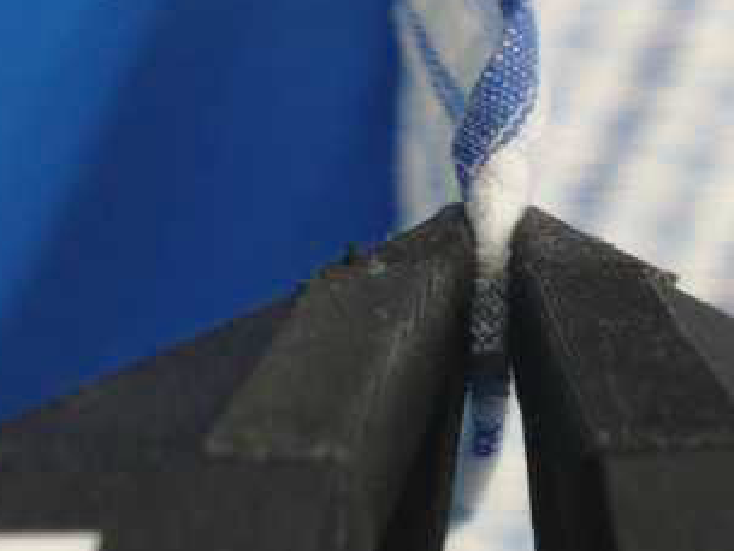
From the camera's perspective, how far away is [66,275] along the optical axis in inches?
9.02

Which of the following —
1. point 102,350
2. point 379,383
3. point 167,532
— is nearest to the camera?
point 167,532

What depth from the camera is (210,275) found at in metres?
0.23

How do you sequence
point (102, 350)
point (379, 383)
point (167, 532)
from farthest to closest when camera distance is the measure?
point (102, 350) > point (379, 383) > point (167, 532)

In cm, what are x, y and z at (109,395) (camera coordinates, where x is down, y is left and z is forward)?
(0.8, 1.7, 10.5)

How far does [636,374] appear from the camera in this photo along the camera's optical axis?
4.24 inches

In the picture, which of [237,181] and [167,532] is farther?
[237,181]

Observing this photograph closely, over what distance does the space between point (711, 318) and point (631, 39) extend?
128 mm

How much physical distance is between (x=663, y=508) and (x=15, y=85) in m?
0.17

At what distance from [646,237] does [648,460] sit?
0.451ft

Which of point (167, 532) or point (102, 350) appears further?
point (102, 350)

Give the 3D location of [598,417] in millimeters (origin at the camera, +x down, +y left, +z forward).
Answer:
(9, -15, 100)

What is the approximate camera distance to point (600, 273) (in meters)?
0.14

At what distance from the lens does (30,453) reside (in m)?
0.10

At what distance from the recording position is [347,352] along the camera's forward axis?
4.49 inches

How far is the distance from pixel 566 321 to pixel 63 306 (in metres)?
0.12

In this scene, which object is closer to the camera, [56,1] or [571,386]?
[571,386]

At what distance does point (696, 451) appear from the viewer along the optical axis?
0.09m

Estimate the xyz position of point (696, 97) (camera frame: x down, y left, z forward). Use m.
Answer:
(-0.028, -0.052, 0.237)

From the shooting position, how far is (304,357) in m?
0.11

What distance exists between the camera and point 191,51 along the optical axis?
243mm

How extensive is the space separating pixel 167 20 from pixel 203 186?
30mm
